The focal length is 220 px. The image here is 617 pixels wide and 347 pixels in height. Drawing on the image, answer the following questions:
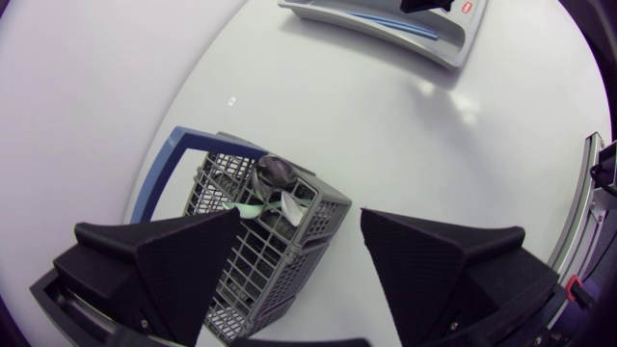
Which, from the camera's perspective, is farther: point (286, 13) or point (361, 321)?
point (286, 13)

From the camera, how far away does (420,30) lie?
0.266m

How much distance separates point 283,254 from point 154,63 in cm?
59.9

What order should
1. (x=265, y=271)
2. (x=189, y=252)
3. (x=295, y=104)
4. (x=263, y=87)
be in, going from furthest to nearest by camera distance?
(x=263, y=87) > (x=295, y=104) > (x=265, y=271) > (x=189, y=252)

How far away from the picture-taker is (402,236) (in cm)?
6.9

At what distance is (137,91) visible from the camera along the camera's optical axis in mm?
471

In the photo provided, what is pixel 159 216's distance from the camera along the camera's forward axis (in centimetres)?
47.0

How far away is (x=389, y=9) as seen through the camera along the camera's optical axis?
0.944 ft

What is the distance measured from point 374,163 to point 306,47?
24.9cm

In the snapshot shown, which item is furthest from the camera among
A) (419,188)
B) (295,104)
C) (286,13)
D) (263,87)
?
(286,13)

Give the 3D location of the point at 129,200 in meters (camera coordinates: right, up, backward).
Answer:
(-0.609, -0.153, -0.601)

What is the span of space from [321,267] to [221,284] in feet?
0.441

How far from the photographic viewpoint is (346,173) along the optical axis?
0.926ft

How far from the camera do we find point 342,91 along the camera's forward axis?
0.314 metres

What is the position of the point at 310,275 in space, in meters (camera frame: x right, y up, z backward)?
(0.016, -0.161, -0.267)

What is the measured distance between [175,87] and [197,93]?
129mm

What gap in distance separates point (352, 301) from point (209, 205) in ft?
0.708

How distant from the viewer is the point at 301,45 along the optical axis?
0.376 m

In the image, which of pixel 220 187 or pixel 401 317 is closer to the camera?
pixel 401 317

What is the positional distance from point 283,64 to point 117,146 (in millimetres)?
556

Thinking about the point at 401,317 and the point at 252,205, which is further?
the point at 252,205

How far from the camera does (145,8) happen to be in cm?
35.4

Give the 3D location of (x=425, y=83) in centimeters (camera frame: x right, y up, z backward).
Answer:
(17.6, 10.3, -25.6)
